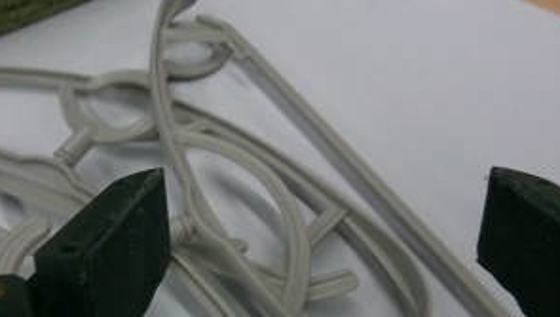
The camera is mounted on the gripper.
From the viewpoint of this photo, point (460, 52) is 319 millimeters away.
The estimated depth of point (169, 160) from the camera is 245 millimeters.
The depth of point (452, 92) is 291 millimeters.
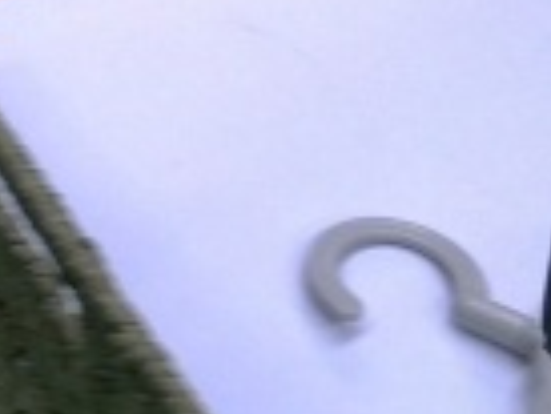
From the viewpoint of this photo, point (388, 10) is 469 millimeters away.
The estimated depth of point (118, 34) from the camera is 433 millimeters.
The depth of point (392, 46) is 446 millimeters.
